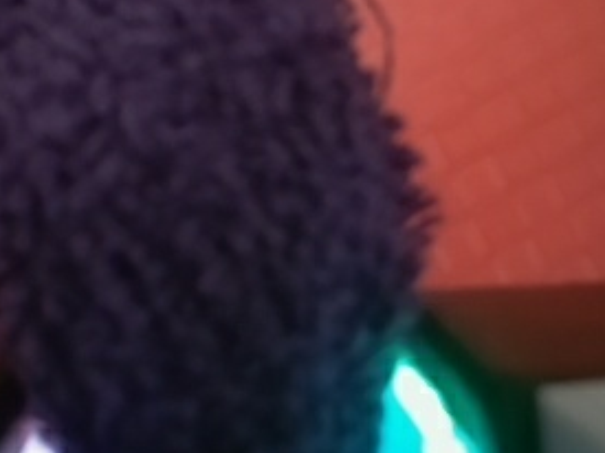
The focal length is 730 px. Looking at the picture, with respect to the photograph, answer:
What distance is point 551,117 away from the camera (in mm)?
139

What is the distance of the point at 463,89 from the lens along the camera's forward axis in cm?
13.5

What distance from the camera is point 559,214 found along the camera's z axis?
142mm

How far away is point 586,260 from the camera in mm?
143

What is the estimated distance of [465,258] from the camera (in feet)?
0.449

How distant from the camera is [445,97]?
134 mm

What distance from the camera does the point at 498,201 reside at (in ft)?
0.455

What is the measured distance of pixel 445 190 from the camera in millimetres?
135
